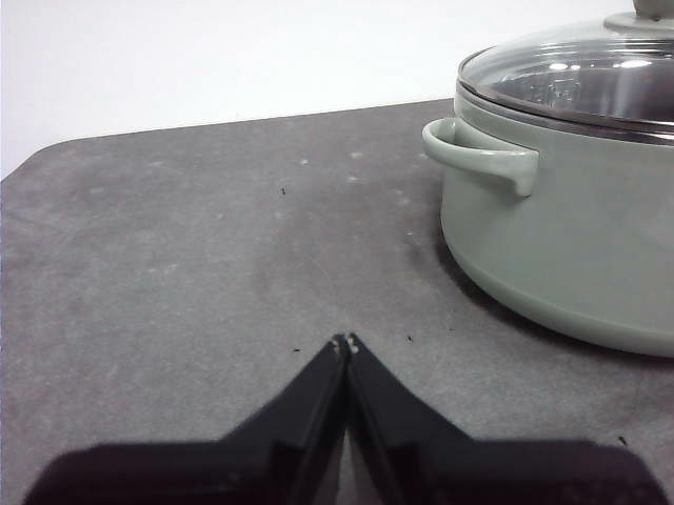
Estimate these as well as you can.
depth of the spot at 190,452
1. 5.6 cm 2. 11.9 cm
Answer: 1
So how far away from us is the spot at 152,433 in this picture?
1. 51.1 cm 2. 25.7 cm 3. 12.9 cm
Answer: 2
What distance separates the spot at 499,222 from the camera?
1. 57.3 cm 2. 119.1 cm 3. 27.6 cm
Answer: 3
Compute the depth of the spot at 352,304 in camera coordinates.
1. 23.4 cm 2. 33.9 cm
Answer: 2
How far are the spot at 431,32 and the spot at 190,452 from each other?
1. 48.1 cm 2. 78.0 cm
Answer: 2
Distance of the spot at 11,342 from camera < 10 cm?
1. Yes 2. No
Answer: 2
